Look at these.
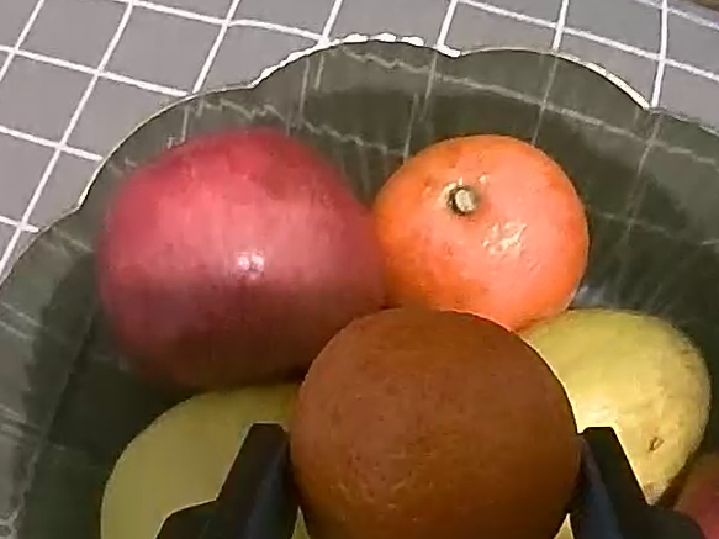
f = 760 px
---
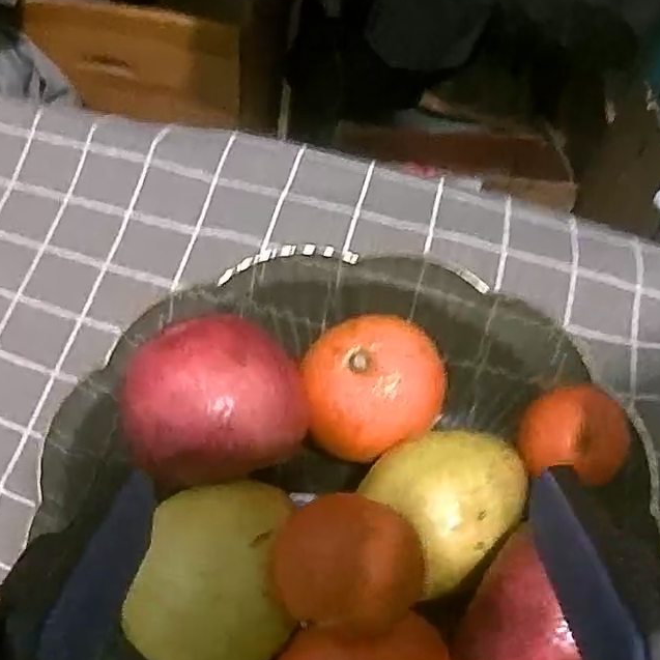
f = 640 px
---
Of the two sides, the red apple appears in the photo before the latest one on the left.
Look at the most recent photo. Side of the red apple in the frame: left.
